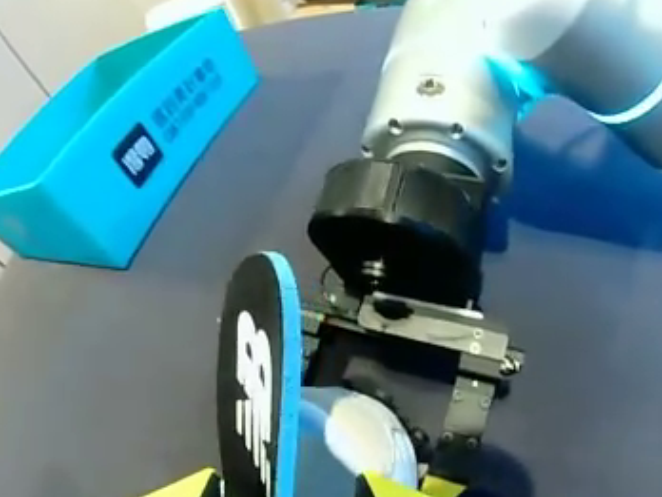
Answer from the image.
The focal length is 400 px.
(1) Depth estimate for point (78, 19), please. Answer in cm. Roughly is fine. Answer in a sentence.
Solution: Point (78, 19) sits 158cm from the camera.
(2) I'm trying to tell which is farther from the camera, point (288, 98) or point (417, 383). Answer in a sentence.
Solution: Measured from the camera, the farther of point (288, 98) and point (417, 383) is point (288, 98).
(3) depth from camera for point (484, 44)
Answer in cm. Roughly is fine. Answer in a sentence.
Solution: From where the picture was taken, point (484, 44) is about 22cm away.
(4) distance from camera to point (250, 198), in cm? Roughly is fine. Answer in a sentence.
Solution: From the look of it, point (250, 198) is 40cm from the camera.
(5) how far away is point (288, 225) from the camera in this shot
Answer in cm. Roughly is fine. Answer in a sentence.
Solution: The estimated depth of point (288, 225) from the camera is 36cm.
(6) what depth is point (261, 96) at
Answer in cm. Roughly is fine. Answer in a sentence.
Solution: Point (261, 96) appears at a camera distance of 55cm.
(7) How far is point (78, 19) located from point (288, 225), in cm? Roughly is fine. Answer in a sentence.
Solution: In the real scene, point (78, 19) and point (288, 225) are separated by 214cm, point to point.
